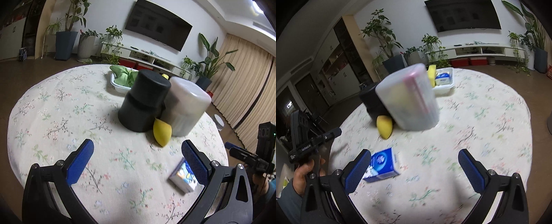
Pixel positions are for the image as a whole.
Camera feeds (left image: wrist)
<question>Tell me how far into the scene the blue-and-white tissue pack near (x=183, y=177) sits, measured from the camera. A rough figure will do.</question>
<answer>6 inches</answer>
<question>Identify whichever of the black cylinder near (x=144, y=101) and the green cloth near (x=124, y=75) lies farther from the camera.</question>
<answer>The green cloth</answer>
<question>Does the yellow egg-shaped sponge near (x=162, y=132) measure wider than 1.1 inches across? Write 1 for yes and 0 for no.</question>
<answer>1</answer>
